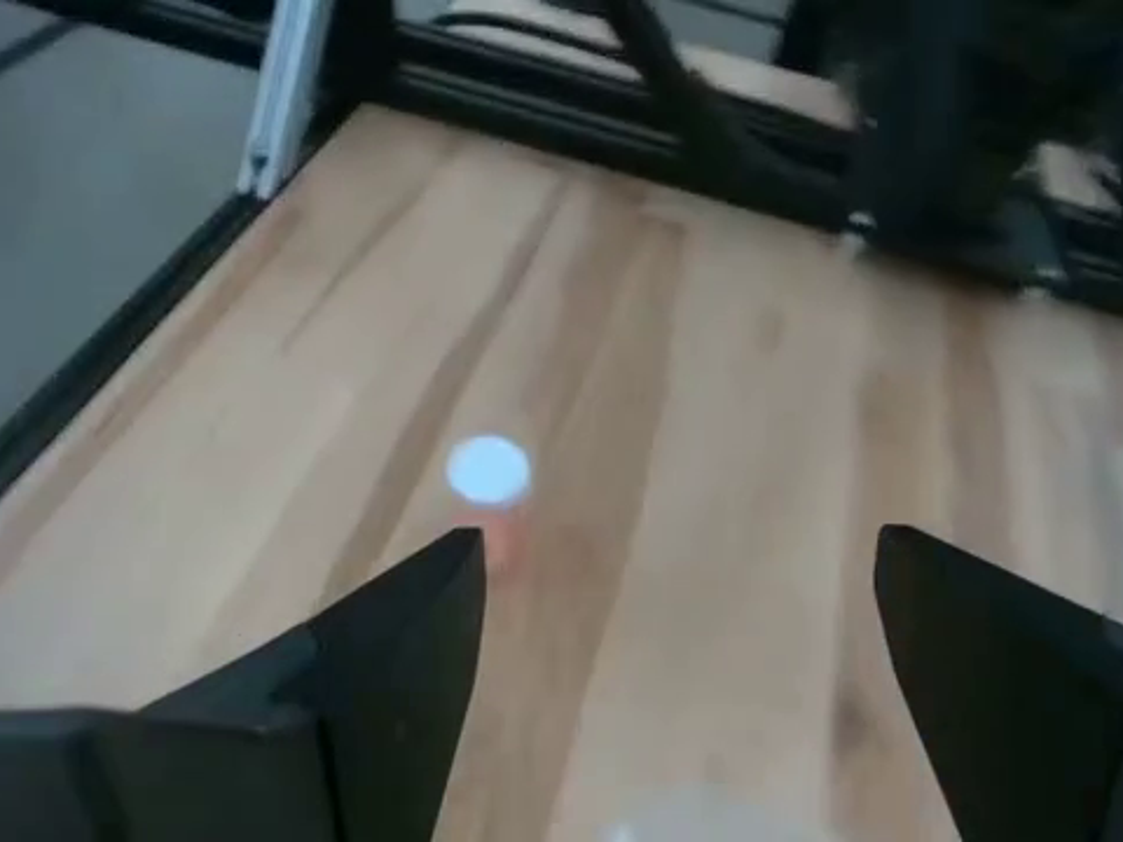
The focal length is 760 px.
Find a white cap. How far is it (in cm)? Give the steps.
Pixel: (487, 459)
Edges: (445, 471), (529, 471)
Size in the image = 529 - 445 = 84 px
Actual size ≈ 2.7 cm
Distance = focal length * actual size / size in the image = 760 * 2.7 / 84 = 24.4 cm
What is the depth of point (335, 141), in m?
0.443
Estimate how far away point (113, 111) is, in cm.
155.4
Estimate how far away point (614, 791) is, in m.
0.251
